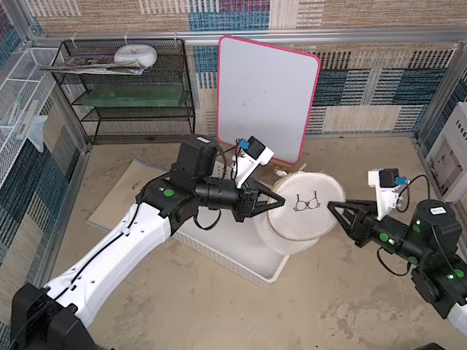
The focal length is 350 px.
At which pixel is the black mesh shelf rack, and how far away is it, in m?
(123, 94), 0.998 m
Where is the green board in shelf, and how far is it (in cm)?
(97, 95), 100.5 cm
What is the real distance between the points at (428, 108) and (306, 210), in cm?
74.3
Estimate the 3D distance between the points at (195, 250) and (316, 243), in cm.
33.9
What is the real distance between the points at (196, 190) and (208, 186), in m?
0.034
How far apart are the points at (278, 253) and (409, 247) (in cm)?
26.5
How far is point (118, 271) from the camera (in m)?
0.469
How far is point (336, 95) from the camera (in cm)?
114.9
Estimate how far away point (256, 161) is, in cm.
63.3
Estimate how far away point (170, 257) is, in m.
0.960
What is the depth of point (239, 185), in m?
0.641
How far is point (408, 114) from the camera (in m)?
1.212
